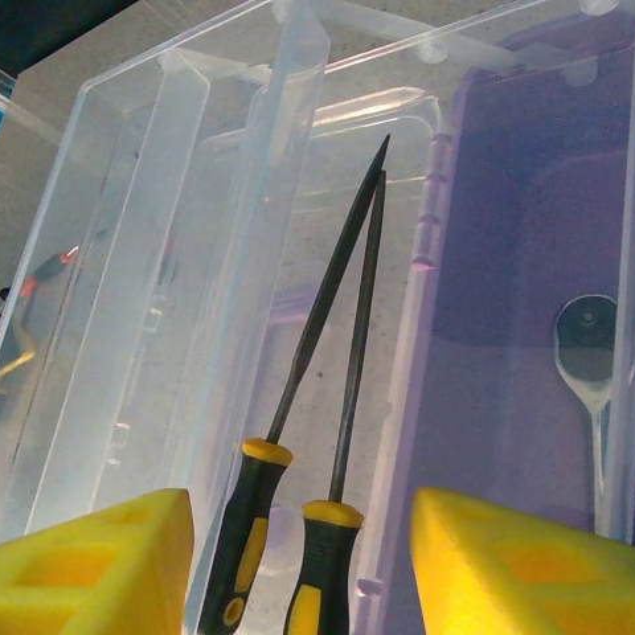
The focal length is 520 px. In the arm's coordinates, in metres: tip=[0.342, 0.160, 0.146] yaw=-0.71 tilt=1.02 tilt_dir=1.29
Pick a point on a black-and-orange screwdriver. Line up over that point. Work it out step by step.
Black-and-orange screwdriver: pixel (240, 549)
Going straight down, the gripper lands at: (502, 534)
Error right in the image: about -0.054 m
Error up in the image: about -0.006 m
Image right, in the arm's axes = (cos(yaw), sin(yaw)) = (cos(-0.71), sin(-0.71)) = (0.758, -0.652)
Image up, in the arm's axes = (-sin(yaw), cos(yaw)) = (0.652, 0.758)
Move = error right * image right + error up * image up = -0.054 * (0.758, -0.652) + (-0.006) * (0.652, 0.758) = (-0.045, 0.031) m
Target = tip + move = (0.342, 0.160) + (-0.045, 0.031) = (0.297, 0.191) m
Distance to move = sqrt((-0.045)^2 + 0.031^2) = 0.055 m
Already lined up (within 0.02 m)? 0.055 >= 0.02, so no
